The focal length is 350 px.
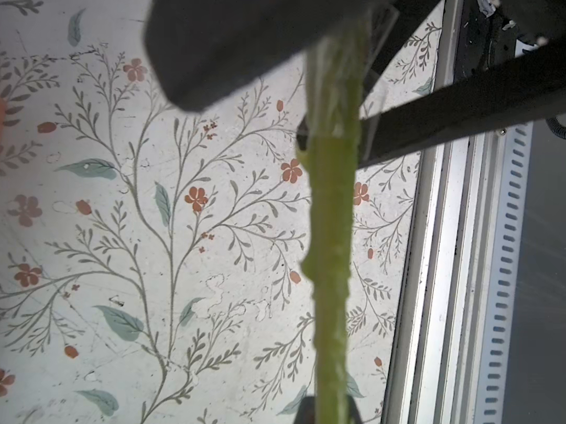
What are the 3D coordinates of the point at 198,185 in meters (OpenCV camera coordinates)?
(-0.057, -0.017, 0.257)

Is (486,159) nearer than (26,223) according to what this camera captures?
No

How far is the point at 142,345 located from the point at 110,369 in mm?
22

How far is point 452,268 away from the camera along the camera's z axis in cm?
31.8

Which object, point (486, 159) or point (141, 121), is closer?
point (141, 121)

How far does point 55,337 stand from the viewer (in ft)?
0.768

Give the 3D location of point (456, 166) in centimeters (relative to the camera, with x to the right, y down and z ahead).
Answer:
(17.0, -4.1, 32.3)

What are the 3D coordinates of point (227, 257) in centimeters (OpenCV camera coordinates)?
(-3.8, 3.1, 26.1)

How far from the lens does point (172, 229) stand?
0.252m

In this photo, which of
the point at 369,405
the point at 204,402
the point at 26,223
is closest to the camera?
the point at 26,223

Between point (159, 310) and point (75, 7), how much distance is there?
18.7 cm

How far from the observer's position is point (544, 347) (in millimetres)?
348

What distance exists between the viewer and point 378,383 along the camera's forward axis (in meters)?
0.290

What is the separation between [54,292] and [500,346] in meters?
0.379

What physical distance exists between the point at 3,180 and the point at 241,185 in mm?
135

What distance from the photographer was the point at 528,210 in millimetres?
347

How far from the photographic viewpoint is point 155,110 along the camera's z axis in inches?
9.93

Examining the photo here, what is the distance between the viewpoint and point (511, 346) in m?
0.334

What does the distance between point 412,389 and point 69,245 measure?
0.941 ft

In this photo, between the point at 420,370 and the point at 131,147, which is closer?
the point at 131,147

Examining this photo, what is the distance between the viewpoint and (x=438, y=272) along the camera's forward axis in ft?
1.024

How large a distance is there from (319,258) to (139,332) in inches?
8.50

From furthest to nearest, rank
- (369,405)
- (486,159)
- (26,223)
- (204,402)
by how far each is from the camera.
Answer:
1. (486,159)
2. (369,405)
3. (204,402)
4. (26,223)
